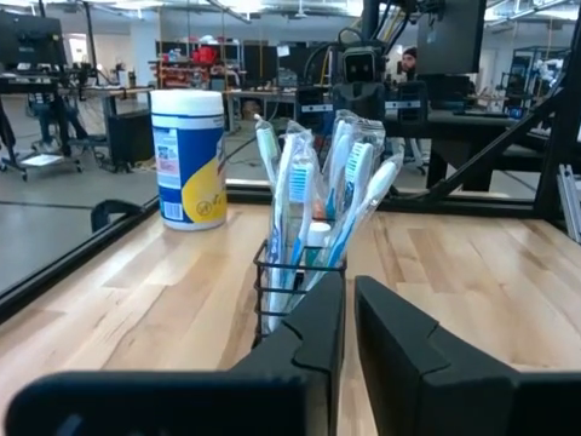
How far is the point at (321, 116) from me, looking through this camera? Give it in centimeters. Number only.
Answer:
58.4
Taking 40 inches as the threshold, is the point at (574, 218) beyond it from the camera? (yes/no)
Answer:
No.
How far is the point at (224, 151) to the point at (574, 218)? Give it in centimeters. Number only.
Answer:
63.7
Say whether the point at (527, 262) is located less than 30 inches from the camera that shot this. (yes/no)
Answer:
Yes.
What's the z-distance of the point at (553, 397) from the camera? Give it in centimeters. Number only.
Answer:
3.4
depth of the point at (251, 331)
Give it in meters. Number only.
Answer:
0.395
